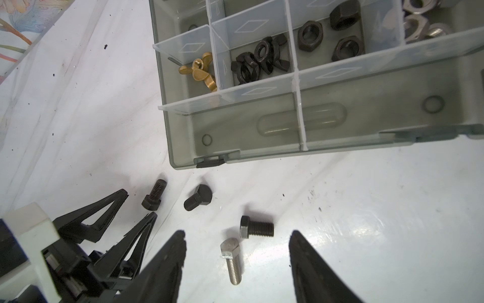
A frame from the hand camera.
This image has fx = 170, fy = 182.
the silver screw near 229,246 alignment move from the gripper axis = 0.010 meters left, then 0.116 meters down
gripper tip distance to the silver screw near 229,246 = 0.140 meters
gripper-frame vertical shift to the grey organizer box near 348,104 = 0.043 meters up
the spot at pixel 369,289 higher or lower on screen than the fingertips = lower
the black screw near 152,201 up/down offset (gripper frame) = 0.094 meters down
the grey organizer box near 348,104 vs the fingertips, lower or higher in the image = higher
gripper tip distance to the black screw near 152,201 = 0.203 meters
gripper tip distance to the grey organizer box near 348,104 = 0.176 meters
